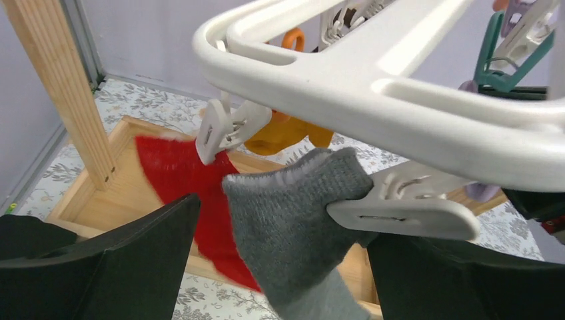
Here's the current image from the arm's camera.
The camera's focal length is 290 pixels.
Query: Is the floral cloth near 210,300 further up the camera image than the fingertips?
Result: no
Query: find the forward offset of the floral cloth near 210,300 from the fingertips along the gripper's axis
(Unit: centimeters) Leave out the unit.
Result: 4.4
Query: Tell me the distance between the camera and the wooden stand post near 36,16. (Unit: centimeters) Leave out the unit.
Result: 26.4
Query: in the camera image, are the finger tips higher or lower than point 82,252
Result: higher
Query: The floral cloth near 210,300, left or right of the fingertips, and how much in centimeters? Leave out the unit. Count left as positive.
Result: 11.6
